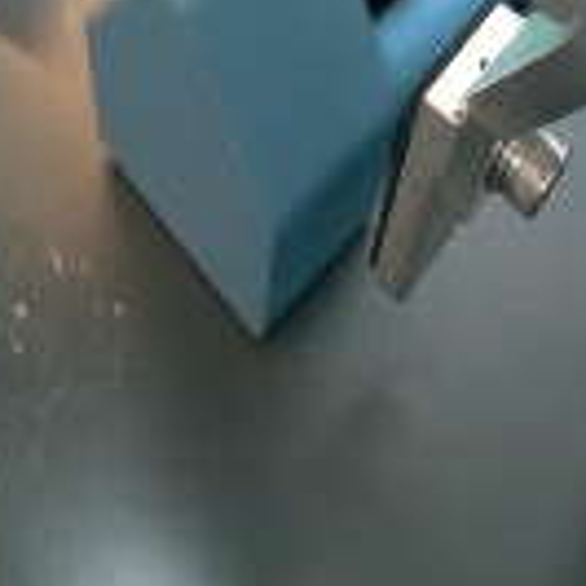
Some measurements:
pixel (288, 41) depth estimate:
135 millimeters
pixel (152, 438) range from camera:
154 millimeters
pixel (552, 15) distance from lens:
100 millimeters
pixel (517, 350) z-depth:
169 millimeters
